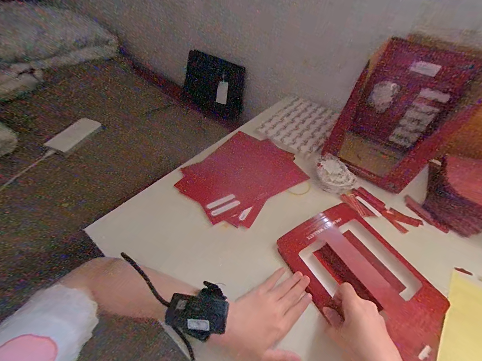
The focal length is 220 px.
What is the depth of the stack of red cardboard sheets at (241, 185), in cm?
51.9
